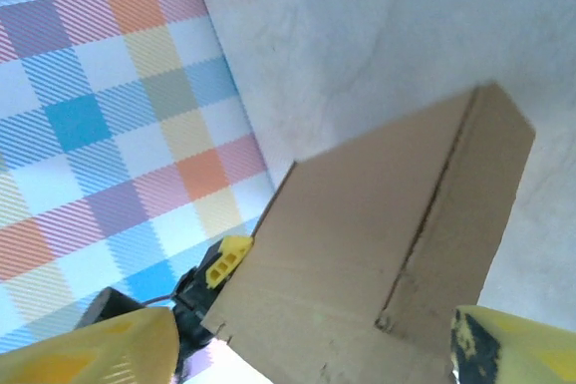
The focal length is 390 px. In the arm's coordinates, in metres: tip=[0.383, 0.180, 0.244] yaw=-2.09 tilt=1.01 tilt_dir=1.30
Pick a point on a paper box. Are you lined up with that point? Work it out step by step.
Paper box: at (391, 257)
Going straight down, the gripper lands: right of the image
Offset right in the image: about -0.047 m
Offset up in the image: about -0.074 m
Image right, in the arm's axes = (cos(yaw), sin(yaw)) = (cos(-2.09), sin(-2.09)) = (-0.496, -0.868)
Image up, in the arm's axes = (-sin(yaw), cos(yaw)) = (0.868, -0.496)
Move = offset right * image right + offset up * image up = -0.047 * (-0.496, -0.868) + (-0.074) * (0.868, -0.496) = (-0.041, 0.077) m
Target = tip + move = (0.383, 0.180) + (-0.041, 0.077) = (0.342, 0.257) m
Distance to move = sqrt((-0.041)^2 + 0.077^2) = 0.087 m
Lined up (within 0.02 m)? 0.087 >= 0.02, so no
